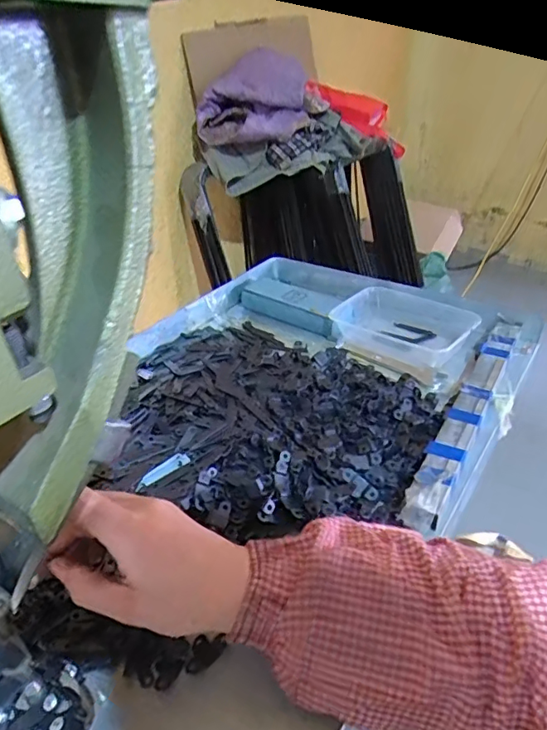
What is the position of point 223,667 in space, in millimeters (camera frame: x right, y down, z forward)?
(-32, 194, 339)

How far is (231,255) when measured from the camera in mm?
1771

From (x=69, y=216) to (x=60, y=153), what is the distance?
25 millimetres

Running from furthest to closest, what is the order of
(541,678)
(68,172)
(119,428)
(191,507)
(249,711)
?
(191,507) → (249,711) → (541,678) → (119,428) → (68,172)

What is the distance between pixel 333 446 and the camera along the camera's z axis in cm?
48.1

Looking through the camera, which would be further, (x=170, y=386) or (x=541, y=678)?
(x=170, y=386)

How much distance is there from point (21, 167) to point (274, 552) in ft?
0.84

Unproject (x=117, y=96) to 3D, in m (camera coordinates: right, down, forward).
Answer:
(-0.060, -0.103, 0.204)

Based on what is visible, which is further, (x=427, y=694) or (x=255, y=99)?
(x=255, y=99)

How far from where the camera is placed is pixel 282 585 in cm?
31.7

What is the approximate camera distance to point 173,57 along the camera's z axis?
1.39 metres

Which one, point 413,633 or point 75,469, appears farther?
point 413,633

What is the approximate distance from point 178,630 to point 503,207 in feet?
9.02

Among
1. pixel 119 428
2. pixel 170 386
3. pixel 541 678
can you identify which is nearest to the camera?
pixel 119 428

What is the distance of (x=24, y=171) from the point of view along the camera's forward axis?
20.8cm

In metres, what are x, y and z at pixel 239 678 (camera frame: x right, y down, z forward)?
(-0.022, 0.197, 0.332)

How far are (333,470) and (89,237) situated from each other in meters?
0.30

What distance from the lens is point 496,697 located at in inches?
11.24

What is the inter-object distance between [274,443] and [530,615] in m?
0.25

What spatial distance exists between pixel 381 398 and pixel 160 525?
0.31 meters

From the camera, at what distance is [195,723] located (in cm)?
31.5

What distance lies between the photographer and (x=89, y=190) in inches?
8.97

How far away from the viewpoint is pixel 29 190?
0.21 metres
